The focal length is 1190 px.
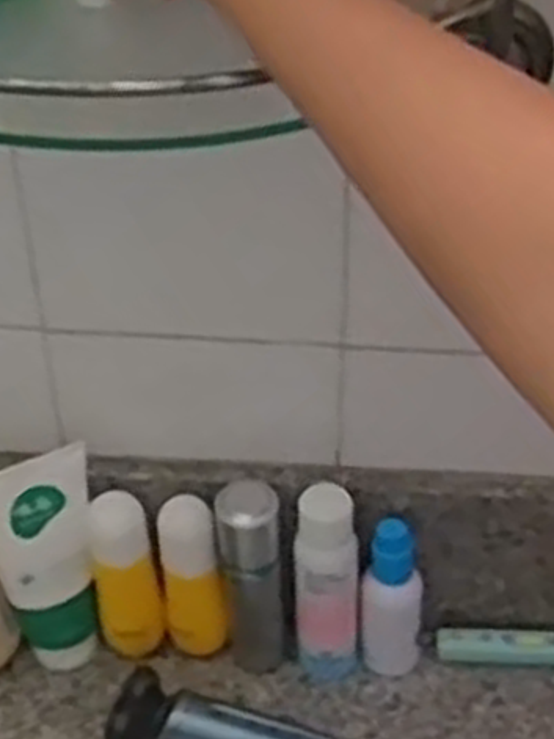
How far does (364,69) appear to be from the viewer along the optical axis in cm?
42.1

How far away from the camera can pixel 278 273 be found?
0.75 meters

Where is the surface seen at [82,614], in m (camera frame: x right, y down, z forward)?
(-0.143, 0.180, 0.866)

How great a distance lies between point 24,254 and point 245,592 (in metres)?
0.28

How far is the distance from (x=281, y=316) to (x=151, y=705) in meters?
0.28

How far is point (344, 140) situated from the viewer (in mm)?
435

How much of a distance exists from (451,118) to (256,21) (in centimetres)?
9.6

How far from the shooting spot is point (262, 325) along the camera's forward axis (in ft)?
2.55

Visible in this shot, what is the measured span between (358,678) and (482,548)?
140 mm

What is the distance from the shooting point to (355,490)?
829 mm

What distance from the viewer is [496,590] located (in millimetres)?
869

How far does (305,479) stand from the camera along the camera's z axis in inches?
32.73

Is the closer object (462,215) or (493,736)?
(462,215)

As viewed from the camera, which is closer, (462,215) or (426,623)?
(462,215)

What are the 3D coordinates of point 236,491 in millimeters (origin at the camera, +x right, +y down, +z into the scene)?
(-27, 82, 792)

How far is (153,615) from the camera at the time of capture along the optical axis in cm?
86.4

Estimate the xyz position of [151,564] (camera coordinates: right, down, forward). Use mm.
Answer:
(-90, 139, 845)

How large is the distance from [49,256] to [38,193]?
0.147 ft

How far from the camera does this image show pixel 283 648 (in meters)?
0.88

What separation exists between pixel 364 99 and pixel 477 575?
0.51 m
